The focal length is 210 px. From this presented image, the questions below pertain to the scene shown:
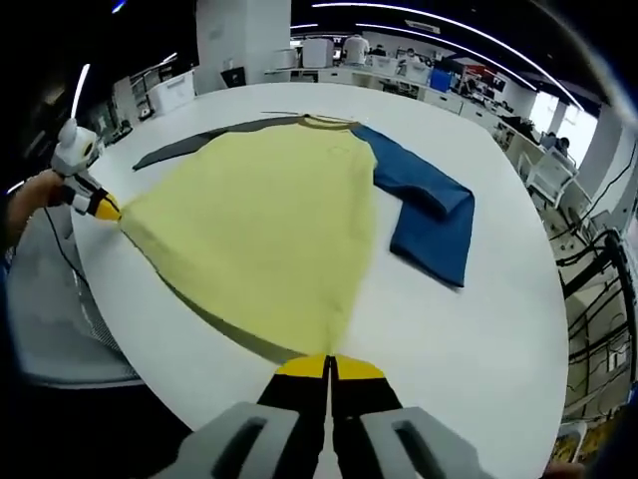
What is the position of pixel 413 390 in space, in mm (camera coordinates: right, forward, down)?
(65, 127, 101)

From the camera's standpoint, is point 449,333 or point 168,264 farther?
point 168,264

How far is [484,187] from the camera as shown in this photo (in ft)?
0.976

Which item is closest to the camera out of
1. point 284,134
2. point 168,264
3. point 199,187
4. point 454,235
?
point 168,264

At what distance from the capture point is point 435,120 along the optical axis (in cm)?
52.1

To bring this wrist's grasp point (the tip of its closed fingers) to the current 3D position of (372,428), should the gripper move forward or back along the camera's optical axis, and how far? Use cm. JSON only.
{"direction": "back", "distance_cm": 8.1}

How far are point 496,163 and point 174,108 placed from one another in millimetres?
1593

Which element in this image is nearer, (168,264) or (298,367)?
(298,367)

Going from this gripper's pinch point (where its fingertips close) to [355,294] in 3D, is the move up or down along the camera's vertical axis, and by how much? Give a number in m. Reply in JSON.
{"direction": "up", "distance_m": 0.024}

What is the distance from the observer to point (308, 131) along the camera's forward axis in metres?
0.356

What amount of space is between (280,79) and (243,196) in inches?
116.42

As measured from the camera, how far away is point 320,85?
0.755 meters

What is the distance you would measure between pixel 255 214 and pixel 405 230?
16.4 centimetres

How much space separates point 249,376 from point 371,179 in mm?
247

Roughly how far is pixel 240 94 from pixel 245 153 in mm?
771

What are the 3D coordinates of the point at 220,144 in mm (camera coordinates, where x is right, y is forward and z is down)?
(-203, 325, -216)

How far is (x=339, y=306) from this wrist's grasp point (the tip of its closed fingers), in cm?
4.0

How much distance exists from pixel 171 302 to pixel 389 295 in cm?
20.3

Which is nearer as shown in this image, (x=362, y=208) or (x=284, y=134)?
(x=362, y=208)

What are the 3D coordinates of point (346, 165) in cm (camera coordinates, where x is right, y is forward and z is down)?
(2.8, 27.9, -13.1)

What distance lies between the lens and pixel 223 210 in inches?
8.91

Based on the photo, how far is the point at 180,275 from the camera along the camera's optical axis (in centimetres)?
17.4

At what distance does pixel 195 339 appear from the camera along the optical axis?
14.2 cm

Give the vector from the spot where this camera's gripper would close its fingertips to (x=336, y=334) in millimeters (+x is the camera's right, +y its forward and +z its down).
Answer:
(-4, 24, 4)

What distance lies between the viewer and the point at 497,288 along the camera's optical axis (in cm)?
17.7

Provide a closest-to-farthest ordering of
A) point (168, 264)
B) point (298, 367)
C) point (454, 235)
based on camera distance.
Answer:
point (298, 367) → point (168, 264) → point (454, 235)

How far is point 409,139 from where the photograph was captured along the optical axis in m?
0.377
